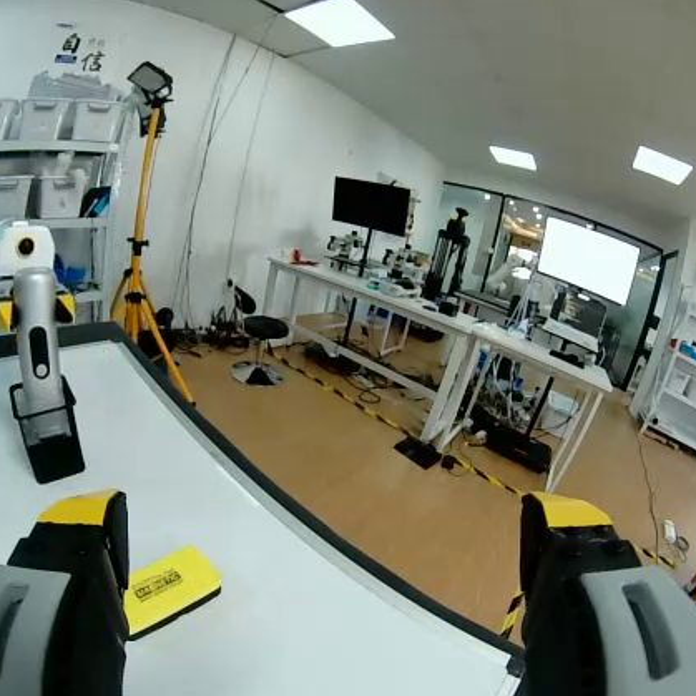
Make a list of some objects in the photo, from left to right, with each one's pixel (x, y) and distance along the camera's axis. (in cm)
- orange tripod: [132, 301], 166.8 cm
- yellow whiteboard eraser: [181, 582], 22.8 cm
- black stool: [261, 329], 209.4 cm
- black monitor: [382, 208], 235.5 cm
- white desk: [593, 381], 129.4 cm
- white projection screen: [602, 264], 146.1 cm

